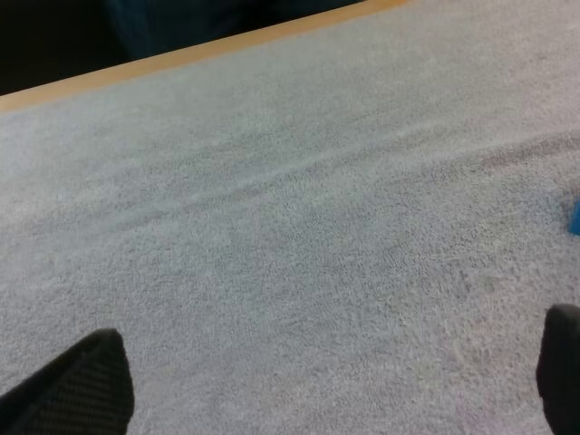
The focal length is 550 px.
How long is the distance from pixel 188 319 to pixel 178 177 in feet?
0.547

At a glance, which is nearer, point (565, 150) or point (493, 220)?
point (493, 220)

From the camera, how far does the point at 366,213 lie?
0.448m

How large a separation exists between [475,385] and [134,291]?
0.802 feet

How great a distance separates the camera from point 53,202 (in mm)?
496

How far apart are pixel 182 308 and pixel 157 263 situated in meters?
0.053

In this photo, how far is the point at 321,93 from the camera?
0.591 metres

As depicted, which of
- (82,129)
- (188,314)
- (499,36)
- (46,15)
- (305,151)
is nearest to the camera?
(188,314)

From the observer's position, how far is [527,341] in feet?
1.143

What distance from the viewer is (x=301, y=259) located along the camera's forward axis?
1.371ft

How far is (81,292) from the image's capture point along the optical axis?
41.5cm

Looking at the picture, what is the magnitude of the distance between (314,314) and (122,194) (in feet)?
0.736

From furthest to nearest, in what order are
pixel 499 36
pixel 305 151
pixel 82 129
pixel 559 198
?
1. pixel 499 36
2. pixel 82 129
3. pixel 305 151
4. pixel 559 198

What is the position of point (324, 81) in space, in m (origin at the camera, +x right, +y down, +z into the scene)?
(0.027, -0.161, 0.610)

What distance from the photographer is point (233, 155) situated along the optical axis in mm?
524

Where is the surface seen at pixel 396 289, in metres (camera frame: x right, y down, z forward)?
(0.067, 0.044, 0.388)

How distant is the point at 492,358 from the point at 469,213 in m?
0.133

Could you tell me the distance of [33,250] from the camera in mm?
452

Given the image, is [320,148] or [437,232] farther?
[320,148]

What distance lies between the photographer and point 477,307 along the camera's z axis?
0.371m

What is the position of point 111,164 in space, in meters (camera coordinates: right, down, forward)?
(-0.180, -0.060, 0.531)

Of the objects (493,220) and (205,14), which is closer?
(493,220)

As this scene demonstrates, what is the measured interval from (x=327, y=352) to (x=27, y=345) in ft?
0.679
